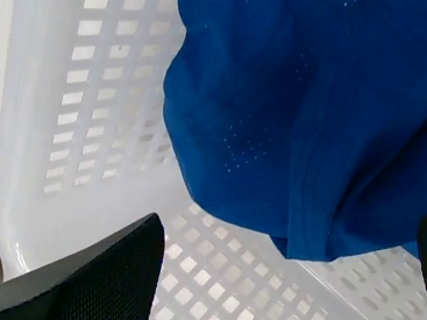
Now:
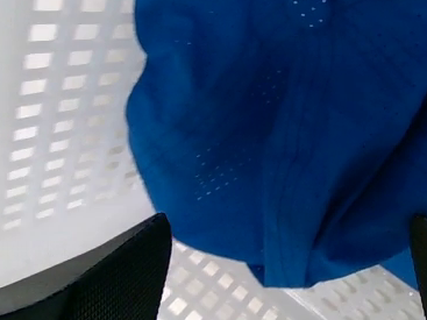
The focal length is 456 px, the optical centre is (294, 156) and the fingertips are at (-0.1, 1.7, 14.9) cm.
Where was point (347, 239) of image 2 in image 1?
[369, 213]
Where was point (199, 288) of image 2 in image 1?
[223, 261]
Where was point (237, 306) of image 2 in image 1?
[259, 281]
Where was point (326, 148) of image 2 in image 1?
[354, 121]
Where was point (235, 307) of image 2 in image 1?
[257, 282]
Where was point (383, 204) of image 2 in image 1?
[406, 178]
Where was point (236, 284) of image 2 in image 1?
[258, 261]
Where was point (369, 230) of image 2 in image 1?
[392, 204]
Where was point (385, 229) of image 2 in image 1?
[409, 206]
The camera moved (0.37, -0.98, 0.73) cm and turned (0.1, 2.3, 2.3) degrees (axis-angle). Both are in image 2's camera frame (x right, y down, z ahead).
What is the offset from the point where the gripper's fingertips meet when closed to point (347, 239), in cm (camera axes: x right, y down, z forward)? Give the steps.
Match in image 1: (369, 213)
Lens distortion: small
Without the rotation = (369, 213) rotated by (-0.1, -2.3, -2.3) degrees = (353, 211)
Parallax in y = 211 - 239 = -28 px
Pixels from centre = 211 - 156 = 55 px
Depth = (focal length * move down - pixels from centre * move ahead) / parallax = (456 * (-0.98) - 55 * 0.73) / (-28) = (-446.88 - 40.15) / (-28) = -487.03 / (-28) = 17.4 cm
Right of the camera = (x - centre x) * depth / focal length = (347 - 294) * 17.4 / 456 = 2.0 cm
Down from the camera = (y - centre y) * depth / focal length = (239 - 156) * 17.4 / 456 = 3.2 cm
Offset = (right, down, depth) - fingertips = (2.0, 3.2, 17.4) - (-0.1, 1.7, 14.9) = (2.1, 1.5, 2.5) cm
If I closed now, would that point be between the fingertips? no
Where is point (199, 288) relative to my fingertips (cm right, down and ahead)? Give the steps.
Match in image 1: (223, 261)
Lens distortion: small
Without the rotation = (223, 261) rotated by (-0.1, -2.3, -2.3) degrees = (208, 266)
Parallax in y = 266 - 288 = -22 px
Pixels from centre = 266 - 156 = 110 px
Depth = (focal length * move down - pixels from centre * move ahead) / parallax = (456 * (-0.98) - 110 * 0.73) / (-22) = (-446.88 - 80.3) / (-22) = -527.18 / (-22) = 24.0 cm
Right of the camera = (x - centre x) * depth / focal length = (199 - 294) * 24.0 / 456 = -5.0 cm
Down from the camera = (y - centre y) * depth / focal length = (288 - 156) * 24.0 / 456 = 6.9 cm
Offset = (right, down, depth) - fingertips = (-5.0, 6.9, 24.0) - (-0.1, 1.7, 14.9) = (-4.9, 5.2, 9.1) cm
If I closed now, would that point be between the fingertips? no
